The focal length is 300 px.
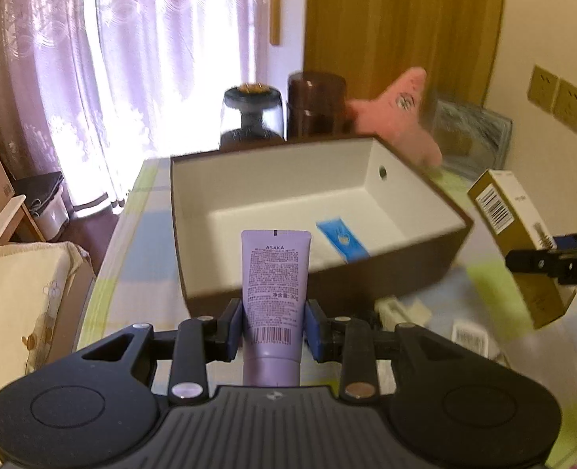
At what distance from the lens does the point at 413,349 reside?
3.04 inches

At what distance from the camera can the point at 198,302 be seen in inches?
9.08

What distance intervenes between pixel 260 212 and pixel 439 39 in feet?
1.844

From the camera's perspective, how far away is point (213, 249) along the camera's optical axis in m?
0.421

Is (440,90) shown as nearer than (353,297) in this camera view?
No

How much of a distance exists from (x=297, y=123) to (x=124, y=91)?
118.7 centimetres

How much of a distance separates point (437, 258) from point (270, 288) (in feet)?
0.914

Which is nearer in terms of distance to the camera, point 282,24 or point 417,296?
point 417,296

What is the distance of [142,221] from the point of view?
454 mm

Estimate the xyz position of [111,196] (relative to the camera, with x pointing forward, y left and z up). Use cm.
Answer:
(154.6, 106.3, 22.9)

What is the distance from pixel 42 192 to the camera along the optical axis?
1.214m

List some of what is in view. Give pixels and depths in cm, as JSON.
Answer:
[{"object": "yellow-brown wooden panel", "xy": [400, 41], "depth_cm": 49.9}, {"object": "sheer purple curtains", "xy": [132, 81], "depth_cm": 117.0}]

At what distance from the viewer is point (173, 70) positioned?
1.192 meters

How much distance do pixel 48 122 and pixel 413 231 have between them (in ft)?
5.863

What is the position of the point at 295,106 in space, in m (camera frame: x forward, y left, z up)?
(0.496, -0.015, 0.230)

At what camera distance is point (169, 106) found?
4.293ft

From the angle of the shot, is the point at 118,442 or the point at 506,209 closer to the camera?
the point at 118,442

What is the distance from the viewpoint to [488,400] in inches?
1.94
